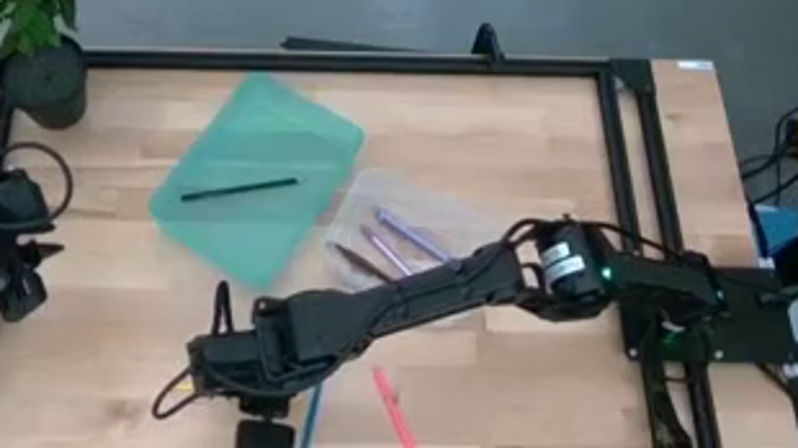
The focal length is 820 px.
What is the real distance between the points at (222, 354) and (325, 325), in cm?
10.8
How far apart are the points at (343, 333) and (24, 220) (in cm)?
33.1
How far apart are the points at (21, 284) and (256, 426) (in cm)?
29.2
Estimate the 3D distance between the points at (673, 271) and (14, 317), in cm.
69.2
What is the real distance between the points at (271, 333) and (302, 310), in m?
0.053
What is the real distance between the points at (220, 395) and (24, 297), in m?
0.227
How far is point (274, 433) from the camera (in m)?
0.896
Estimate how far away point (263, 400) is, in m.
0.930
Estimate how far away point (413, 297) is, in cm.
74.2
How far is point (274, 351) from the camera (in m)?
0.801
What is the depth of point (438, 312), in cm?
73.9
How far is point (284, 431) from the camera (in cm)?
90.1
